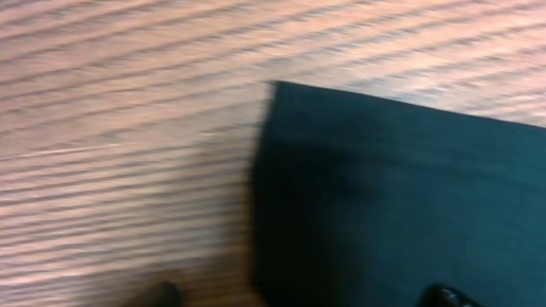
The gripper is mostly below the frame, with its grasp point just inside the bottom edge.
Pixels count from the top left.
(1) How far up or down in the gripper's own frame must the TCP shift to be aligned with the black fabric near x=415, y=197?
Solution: 22 mm up.
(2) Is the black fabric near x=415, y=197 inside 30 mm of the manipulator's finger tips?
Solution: No.
